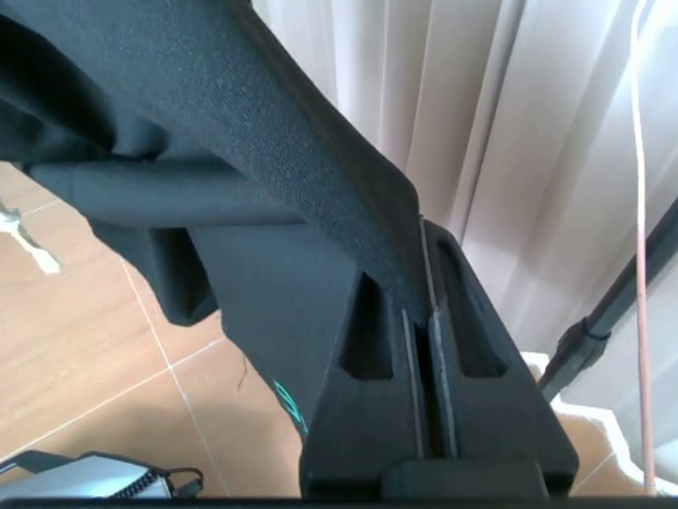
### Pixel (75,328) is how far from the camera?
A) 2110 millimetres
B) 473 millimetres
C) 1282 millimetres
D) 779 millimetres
C

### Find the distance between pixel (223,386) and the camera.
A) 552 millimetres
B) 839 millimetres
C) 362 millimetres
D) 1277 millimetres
D

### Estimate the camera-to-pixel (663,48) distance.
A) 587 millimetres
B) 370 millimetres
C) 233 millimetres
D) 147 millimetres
A

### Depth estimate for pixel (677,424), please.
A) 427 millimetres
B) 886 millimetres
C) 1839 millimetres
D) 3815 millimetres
B

